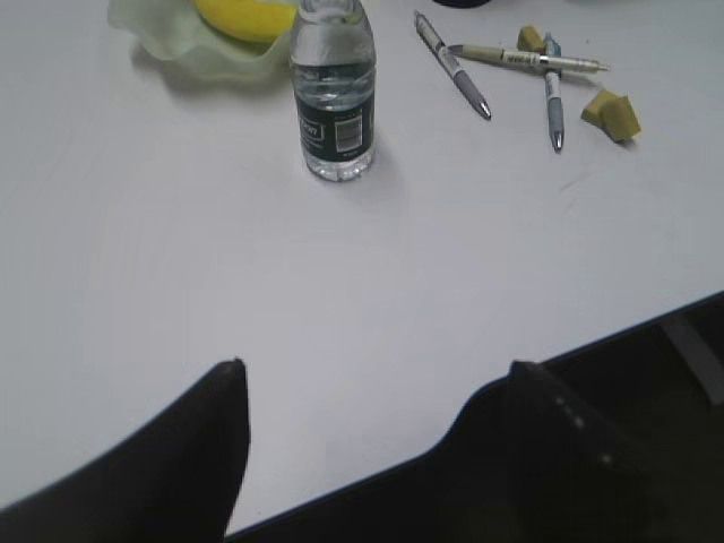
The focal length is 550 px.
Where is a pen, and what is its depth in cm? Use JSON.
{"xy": [524, 59], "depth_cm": 50.1}
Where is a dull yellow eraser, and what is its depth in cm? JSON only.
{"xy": [619, 119], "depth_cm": 44.8}
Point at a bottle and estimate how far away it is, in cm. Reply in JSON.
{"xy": [333, 42], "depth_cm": 34.5}
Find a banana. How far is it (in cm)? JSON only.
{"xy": [257, 22], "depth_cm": 49.7}
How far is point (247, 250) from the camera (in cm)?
40.9
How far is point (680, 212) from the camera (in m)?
0.424
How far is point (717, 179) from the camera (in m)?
0.440
